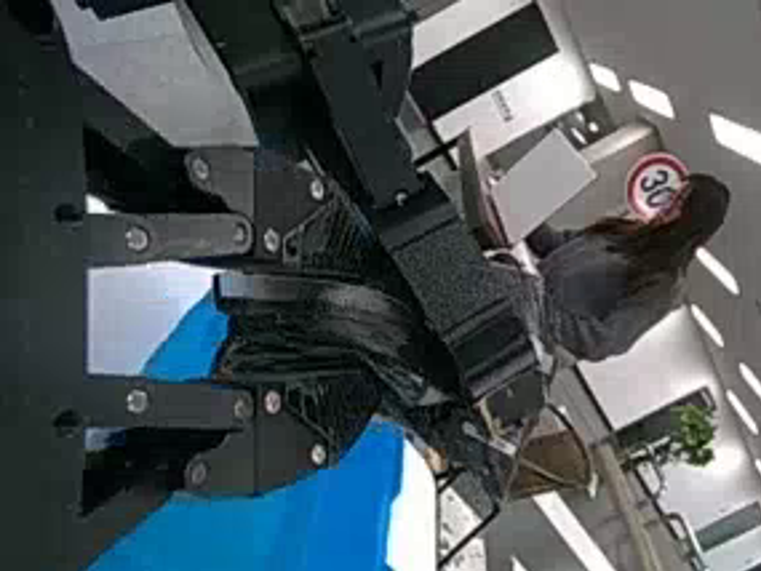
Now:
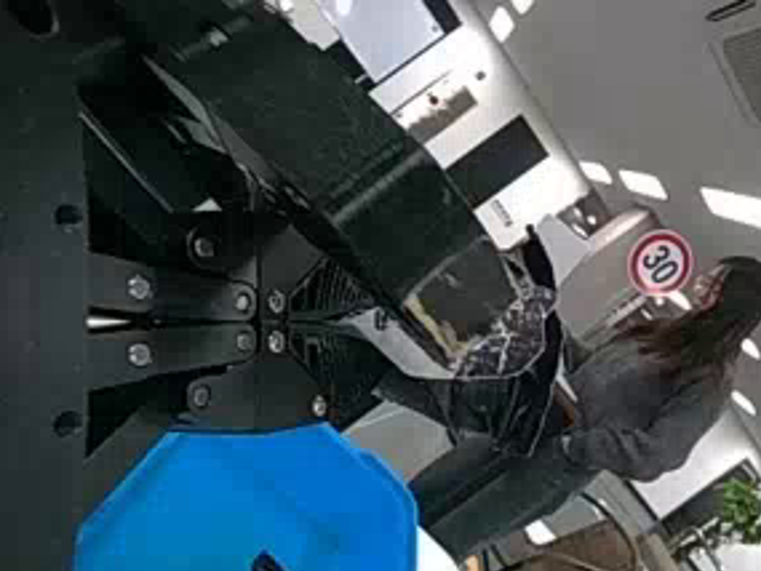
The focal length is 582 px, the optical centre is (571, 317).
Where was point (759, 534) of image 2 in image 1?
[705, 458]
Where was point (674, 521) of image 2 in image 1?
[627, 434]
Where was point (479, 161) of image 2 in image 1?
[485, 47]
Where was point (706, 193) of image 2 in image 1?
[714, 120]
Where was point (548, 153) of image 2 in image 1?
[559, 49]
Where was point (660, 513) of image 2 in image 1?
[616, 425]
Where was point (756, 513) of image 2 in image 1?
[706, 439]
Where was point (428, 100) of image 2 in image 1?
out of view
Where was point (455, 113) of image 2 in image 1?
out of view
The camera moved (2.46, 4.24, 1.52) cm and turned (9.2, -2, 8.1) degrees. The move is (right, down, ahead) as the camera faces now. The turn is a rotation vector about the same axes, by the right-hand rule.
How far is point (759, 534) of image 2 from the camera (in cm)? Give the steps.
Same point in image 1: (705, 458)
Lens distortion: small
Without the rotation = (705, 458) rotated by (-9.2, 2, -8.1) degrees = (761, 540)
Disparity in y = 540 - 534 = 6 px, too small to triangulate
Depth: about 732.5 cm
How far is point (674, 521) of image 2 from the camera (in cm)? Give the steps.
Same point in image 1: (627, 434)
Lens distortion: small
Without the rotation = (627, 434) rotated by (-9.2, 2, -8.1) degrees = (674, 525)
Disparity in y = 525 - 521 = 4 px, too small to triangulate
Depth: about 743.5 cm
